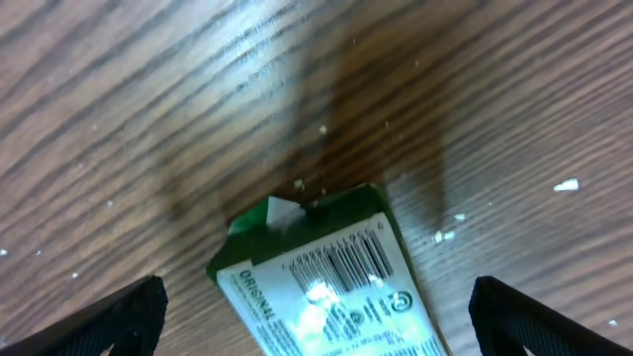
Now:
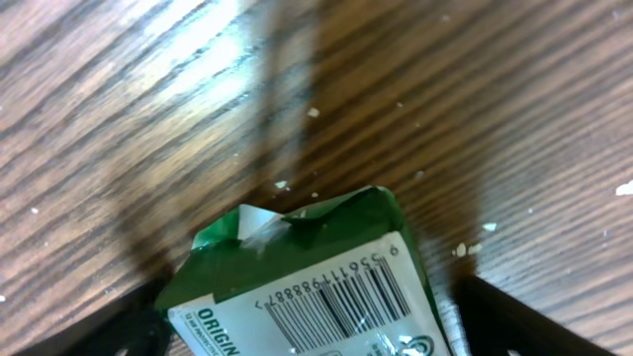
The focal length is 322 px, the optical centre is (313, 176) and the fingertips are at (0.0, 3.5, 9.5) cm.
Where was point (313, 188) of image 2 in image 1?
[322, 186]
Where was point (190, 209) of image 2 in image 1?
[229, 202]
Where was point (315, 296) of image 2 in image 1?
[325, 259]
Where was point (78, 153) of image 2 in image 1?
[147, 159]
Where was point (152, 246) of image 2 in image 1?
[196, 232]
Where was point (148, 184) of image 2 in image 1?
[198, 183]
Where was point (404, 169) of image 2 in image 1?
[391, 172]
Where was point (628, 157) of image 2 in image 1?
[561, 162]
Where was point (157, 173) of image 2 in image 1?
[205, 174]
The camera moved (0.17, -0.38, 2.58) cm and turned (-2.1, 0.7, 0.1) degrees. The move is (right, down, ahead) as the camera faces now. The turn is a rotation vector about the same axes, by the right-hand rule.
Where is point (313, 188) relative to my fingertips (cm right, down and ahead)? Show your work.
Same point in image 1: (322, 186)
Lens distortion: small
With the camera's turn undone = (322, 186) rotated by (2.1, -0.7, -0.1) degrees = (318, 174)
Parallax in y = 174 - 188 = -14 px
Pixels from centre = 174 - 176 = -2 px
Depth = (focal length · move down - pixels from centre · move ahead) / parallax = (322 · (-0.38) - (-2) · 2.58) / (-14) = (-122.36 - (-5.16)) / (-14) = -117.2 / (-14) = 8.4 cm
Right of the camera = (x - centre x) · depth / focal length = (313 - 313) · 8.4 / 322 = 0.0 cm
Down from the camera = (y - centre y) · depth / focal length = (188 - 176) · 8.4 / 322 = 0.3 cm
From the fingertips = (right, down, depth) - fingertips = (0.0, 0.3, 8.4) - (0.0, 3.5, 9.5) = (0.0, -3.2, -1.1) cm
If I closed now, would that point be between the fingertips? no
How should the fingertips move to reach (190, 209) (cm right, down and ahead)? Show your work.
Same point in image 1: (229, 202)
Lens distortion: small
With the camera's turn undone = (229, 202) rotated by (2.1, -0.7, -0.1) degrees = (225, 190)
Parallax in x = 225 - 190 = 35 px
Pixels from centre = 225 - 313 = -88 px
Depth = (focal length · move right - pixels from centre · move ahead) / parallax = (322 · 0.17 - (-88) · 2.58) / 35 = (54.74 - (-227.04)) / 35 = 281.78 / 35 = 8.1 cm
Right of the camera = (x - centre x) · depth / focal length = (190 - 313) · 8.1 / 322 = -3.1 cm
Down from the camera = (y - centre y) · depth / focal length = (209 - 176) · 8.1 / 322 = 0.8 cm
From the fingertips = (right, down, depth) - fingertips = (-3.1, 0.8, 8.1) - (0.0, 3.5, 9.5) = (-3.1, -2.7, -1.4) cm
If I closed now, would that point be between the fingertips? no
